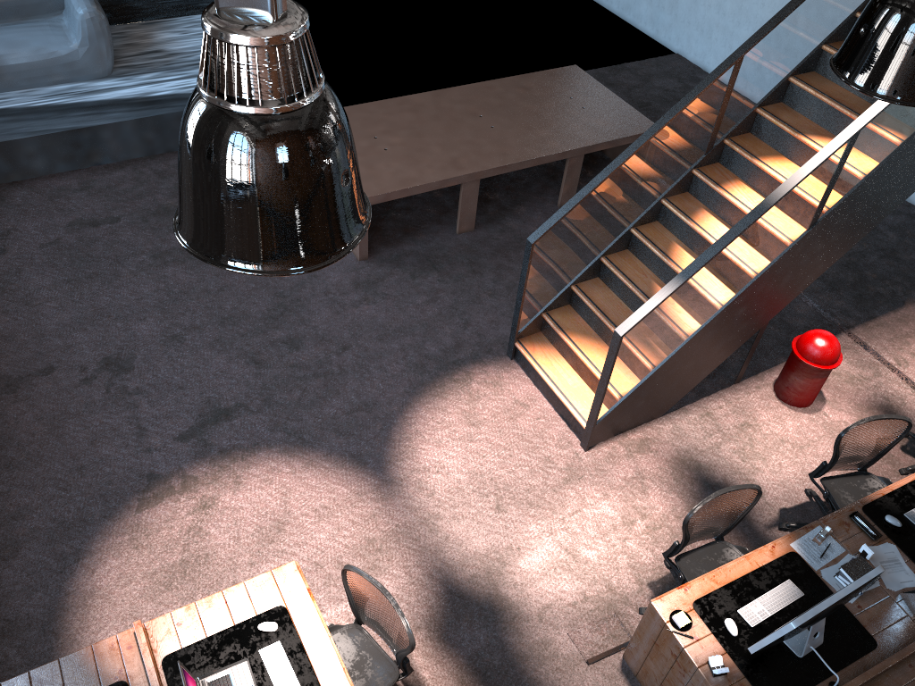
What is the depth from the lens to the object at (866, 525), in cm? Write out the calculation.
Edges: (852, 513), (877, 540)
Real size parallel to the image plane ≈ 23.9 cm
Size in pixels = √((877 − 852)² + (540 − 513)²) = 37 px
Focal length ≈ 790 px
Depth = focal length × real size / size in pixels = 790 × 23.9 / 37 = 510.3 cm
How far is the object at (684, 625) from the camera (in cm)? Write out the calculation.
Edges: (673, 610), (692, 639)
Real size parallel to the image plane ≈ 19.7 cm
Size in pixels = √((692 − 673)² + (639 − 610)²) = 35 px
Depth = focal length × real size / size in pixels = 790 × 19.7 / 35 = 444.7 cm
